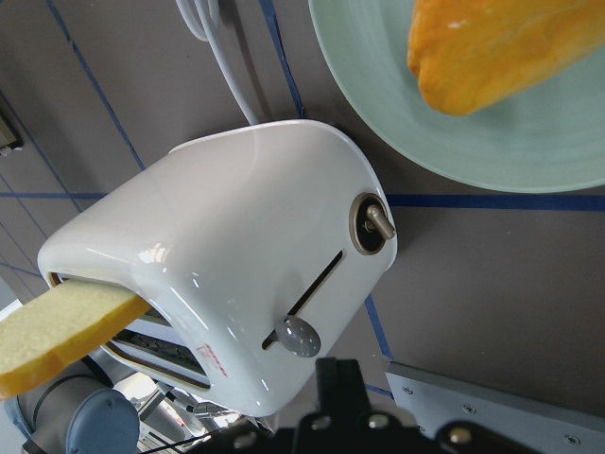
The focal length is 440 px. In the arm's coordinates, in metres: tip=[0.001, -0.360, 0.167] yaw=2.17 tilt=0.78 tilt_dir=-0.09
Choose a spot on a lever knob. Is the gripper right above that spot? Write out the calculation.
Lever knob: pixel (298, 335)
Spot straight below the gripper: (468, 173)
Error right in the image ≈ -0.040 m
Error up in the image ≈ -0.034 m
Image right, in the arm's axes = (cos(yaw), sin(yaw)) = (cos(2.17), sin(2.17)) = (-0.564, 0.826)
Image up, in the arm's axes = (-sin(yaw), cos(yaw)) = (-0.826, -0.564)
Move = error right * image right + error up * image up = -0.040 * (-0.564, 0.826) + (-0.034) * (-0.826, -0.564) = (0.051, -0.014) m
New position = tip + move = (0.001, -0.360) + (0.051, -0.014) = (0.052, -0.374) m
Length of the move = sqrt(0.051^2 + (-0.014)^2) = 0.053 m
Lined up (within 0.02 m)? 0.053 >= 0.02, so no
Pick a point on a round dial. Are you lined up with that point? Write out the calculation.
Round dial: pixel (373, 226)
Spot straight below the gripper: (468, 173)
Error right in the image ≈ -0.046 m
Error up in the image ≈ -0.035 m
Image right, in the arm's axes = (cos(yaw), sin(yaw)) = (cos(2.17), sin(2.17)) = (-0.564, 0.826)
Image up, in the arm's axes = (-sin(yaw), cos(yaw)) = (-0.826, -0.564)
Move = error right * image right + error up * image up = -0.046 * (-0.564, 0.826) + (-0.035) * (-0.826, -0.564) = (0.055, -0.018) m
New position = tip + move = (0.001, -0.360) + (0.055, -0.018) = (0.056, -0.378) m
Length of the move = sqrt(0.055^2 + (-0.018)^2) = 0.058 m
Lined up (within 0.02 m)? 0.058 >= 0.02, so no
